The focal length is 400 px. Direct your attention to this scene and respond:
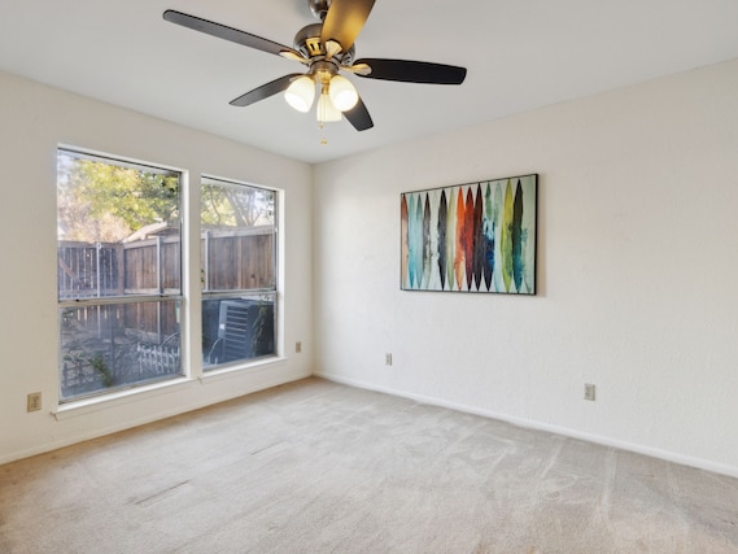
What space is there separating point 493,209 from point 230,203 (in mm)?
2464

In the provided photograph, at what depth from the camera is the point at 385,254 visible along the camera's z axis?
156 inches

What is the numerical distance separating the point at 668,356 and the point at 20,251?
424 cm

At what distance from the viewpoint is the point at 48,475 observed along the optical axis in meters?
2.39

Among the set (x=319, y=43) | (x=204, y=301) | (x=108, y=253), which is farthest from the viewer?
(x=204, y=301)

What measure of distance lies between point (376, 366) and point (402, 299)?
76 centimetres

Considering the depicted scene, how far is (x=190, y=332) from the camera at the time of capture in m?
3.49

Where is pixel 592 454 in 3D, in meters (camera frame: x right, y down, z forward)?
(1.47, 1.17, 2.62)

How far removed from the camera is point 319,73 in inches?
71.7

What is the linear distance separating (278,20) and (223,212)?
86.6 inches

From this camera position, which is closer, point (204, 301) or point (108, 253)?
point (108, 253)

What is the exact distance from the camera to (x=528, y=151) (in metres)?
3.08

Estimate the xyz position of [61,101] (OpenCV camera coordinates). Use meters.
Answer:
(-2.10, -1.20, 2.75)

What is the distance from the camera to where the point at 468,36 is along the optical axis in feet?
6.93

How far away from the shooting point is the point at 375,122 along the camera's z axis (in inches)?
129

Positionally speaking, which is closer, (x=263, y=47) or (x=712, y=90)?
(x=263, y=47)

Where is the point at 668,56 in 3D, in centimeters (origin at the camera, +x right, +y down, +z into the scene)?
(173, -127, 229)

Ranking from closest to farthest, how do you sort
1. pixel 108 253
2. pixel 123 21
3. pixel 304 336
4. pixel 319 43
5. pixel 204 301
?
pixel 319 43
pixel 123 21
pixel 108 253
pixel 204 301
pixel 304 336

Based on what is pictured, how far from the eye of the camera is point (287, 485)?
7.43 feet

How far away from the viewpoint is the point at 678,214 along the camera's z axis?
2505 millimetres

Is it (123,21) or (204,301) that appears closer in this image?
(123,21)

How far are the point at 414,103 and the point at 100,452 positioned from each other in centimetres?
324

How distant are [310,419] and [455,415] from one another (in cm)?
120
